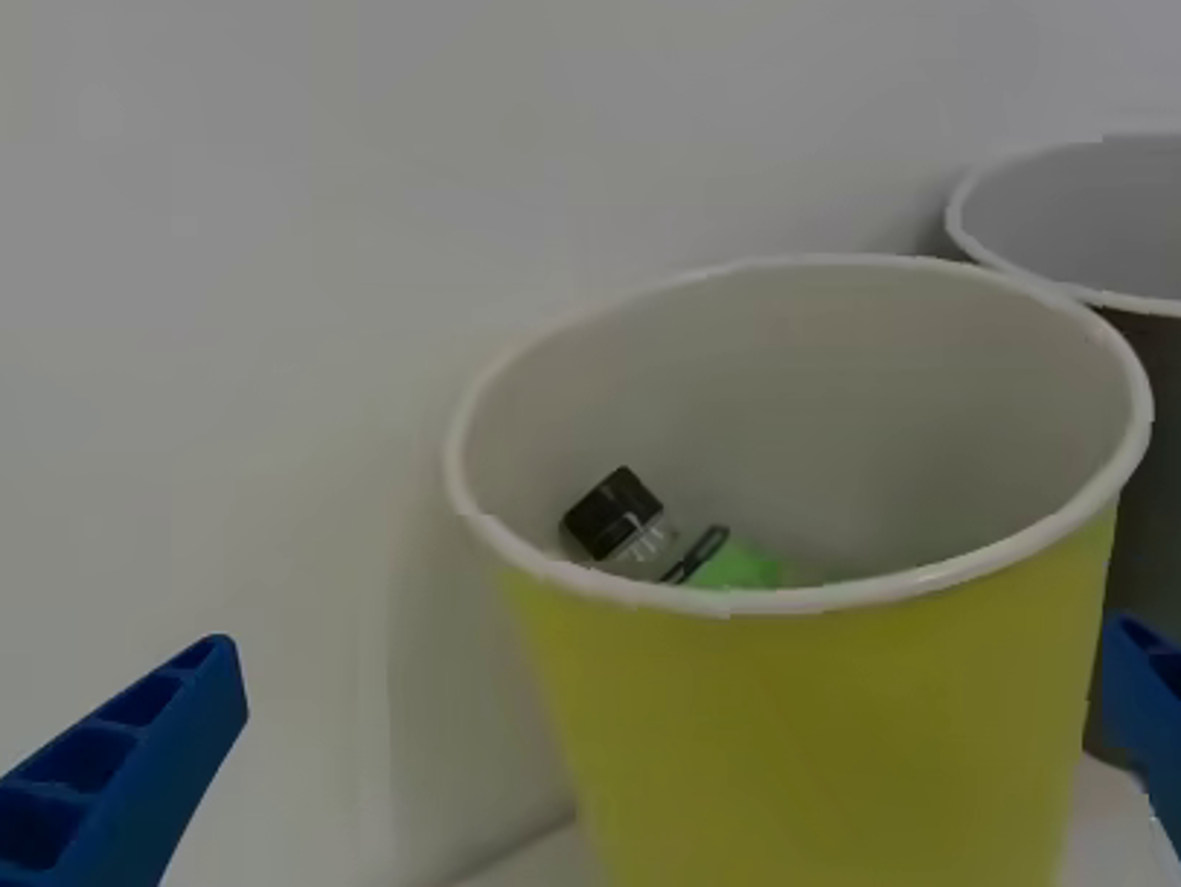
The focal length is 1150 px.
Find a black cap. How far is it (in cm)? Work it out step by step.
Pixel: (618, 507)
Opposite edges: (576, 542), (644, 487)
Span in the image = √((644 − 576)² + (542 − 487)²) = 87 px
True span ≈ 3.4 cm
Distance from the camera = focal length × true span ÷ span in the image = 1150 × 3.4 ÷ 87 = 44.9 cm
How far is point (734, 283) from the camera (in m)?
0.434
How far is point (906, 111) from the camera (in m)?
0.471
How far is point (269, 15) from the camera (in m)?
0.344
